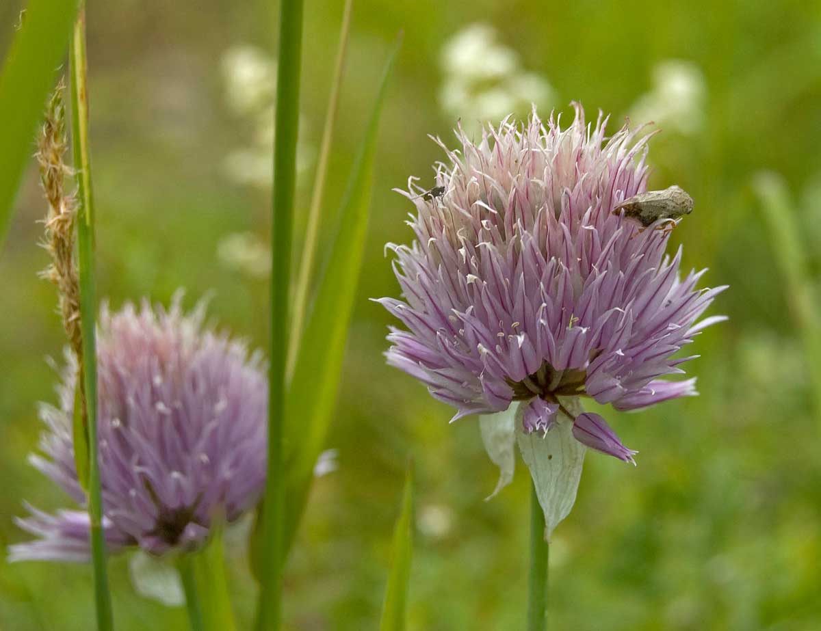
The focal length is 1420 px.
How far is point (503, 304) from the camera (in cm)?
14.4
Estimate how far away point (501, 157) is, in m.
0.148
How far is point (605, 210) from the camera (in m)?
0.144
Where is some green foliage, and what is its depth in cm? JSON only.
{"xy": [330, 325], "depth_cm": 16.5}
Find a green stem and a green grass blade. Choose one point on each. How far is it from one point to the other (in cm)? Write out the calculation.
Green stem: pixel (537, 569), depth ≈ 13.9 cm
Green grass blade: pixel (89, 312), depth ≈ 14.1 cm
Gap across the image ≈ 5.1 cm
Depth gap = 14.1 - 13.9 = 0.2 cm
Straight-line distance = √(gap across the image² + depth gap²) = √(5.1² + 0.2²) = 5.1 cm
